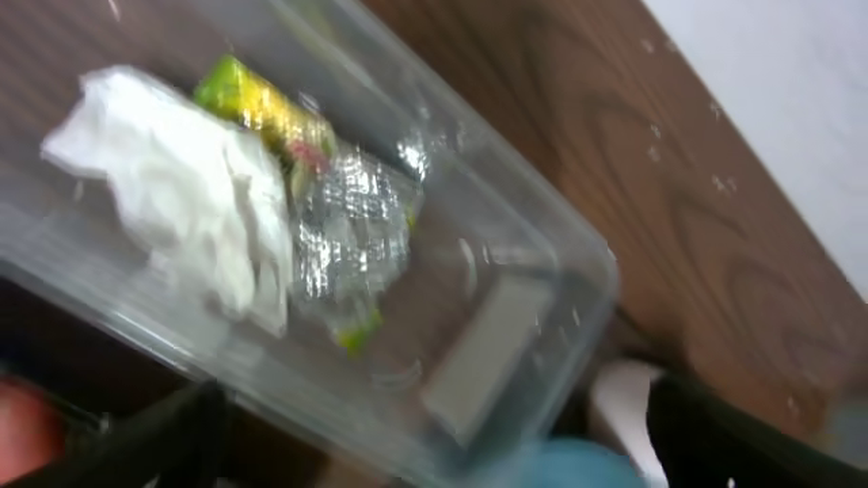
Please state the horizontal and vertical adjustment that aligns the gripper's axis with the white tissue located at column 176, row 190. Answer in m.
=> left by 0.116 m, up by 0.008 m
Left or right: where is the tub located at column 543, row 258 relative to the jaws?
=> right
How do I get my jaws over to the green-yellow wrapper located at column 266, row 110? Need all three directions. Answer in m.
=> left by 0.081 m, up by 0.038 m, forward by 0.146 m
Looking at the image, does the silver foil located at column 353, row 222 sit to the right of the end effector? Reply YES or NO.
=> NO
